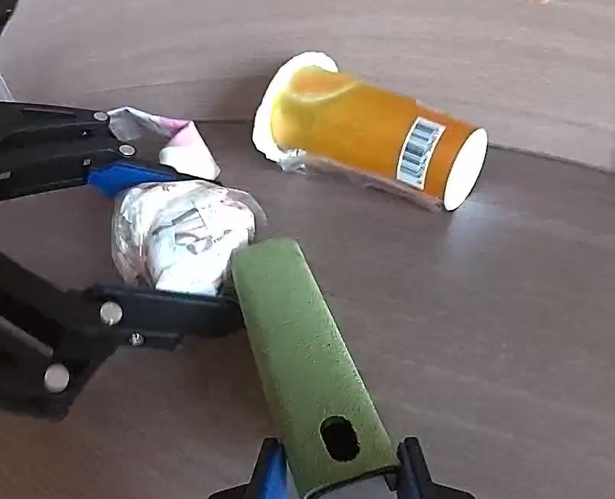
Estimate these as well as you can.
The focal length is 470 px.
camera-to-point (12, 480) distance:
15.3 centimetres
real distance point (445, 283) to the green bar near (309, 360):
7.2 centimetres
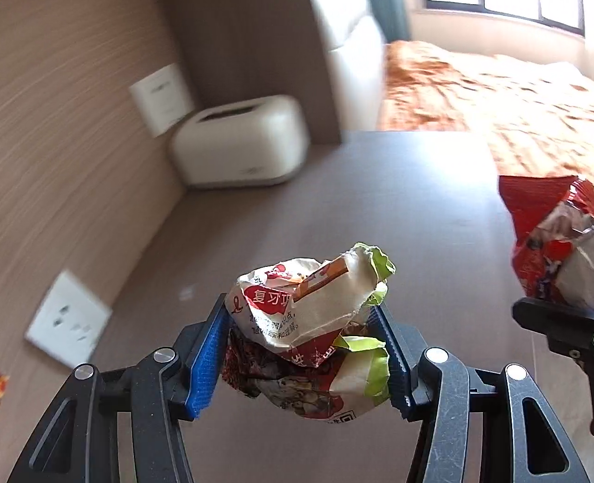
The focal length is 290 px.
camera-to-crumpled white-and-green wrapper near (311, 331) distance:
8.1 centimetres
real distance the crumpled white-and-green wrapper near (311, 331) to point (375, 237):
20.6 centimetres
